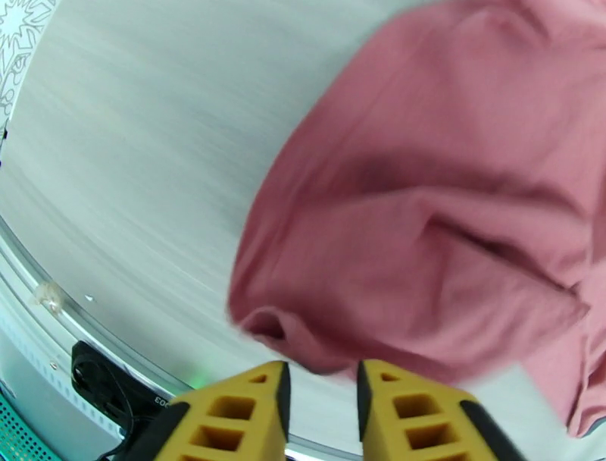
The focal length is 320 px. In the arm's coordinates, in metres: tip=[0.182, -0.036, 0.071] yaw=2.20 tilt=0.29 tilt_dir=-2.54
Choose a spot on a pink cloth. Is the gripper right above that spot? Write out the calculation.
Pink cloth: at (426, 226)
Going straight down, the gripper lands at: (316, 299)
Error right in the image ≈ 0.051 m
Error up in the image ≈ 0.037 m
Image right, in the arm's axes = (cos(yaw), sin(yaw)) = (cos(2.20), sin(2.20)) = (-0.589, 0.808)
Image up, in the arm's axes = (-sin(yaw), cos(yaw)) = (-0.808, -0.589)
Move = error right × image right + error up × image up = 0.051 × (-0.589, 0.808) + 0.037 × (-0.808, -0.589) = (-0.060, 0.019) m
Target = tip + move = (0.182, -0.036) + (-0.060, 0.019) = (0.122, -0.017) m
Distance to move = √((-0.060)² + 0.019²) = 0.063 m
Lined up (within 0.02 m)? 0.063 ≥ 0.02, so no
